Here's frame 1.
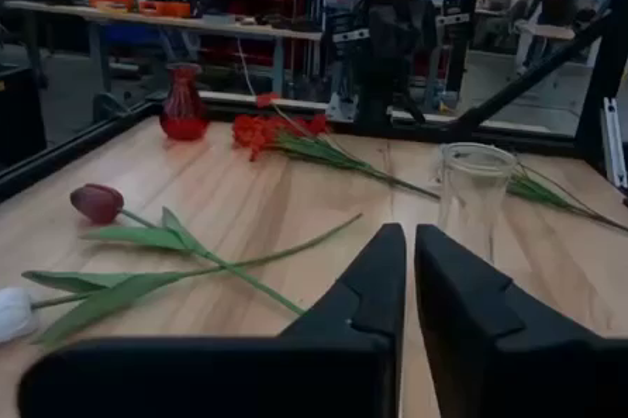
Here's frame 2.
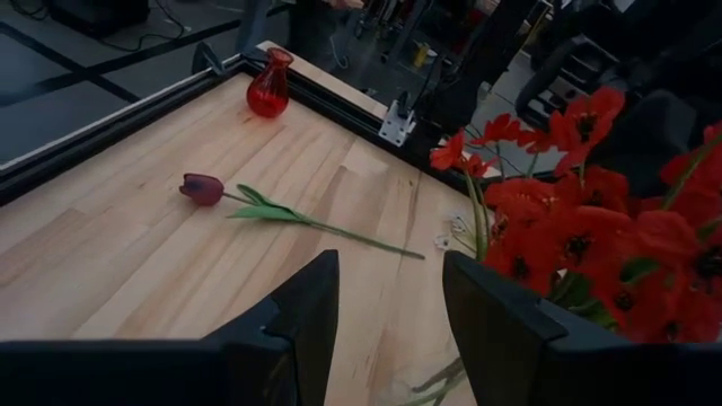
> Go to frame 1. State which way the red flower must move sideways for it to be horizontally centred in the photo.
Right.
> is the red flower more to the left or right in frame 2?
Left.
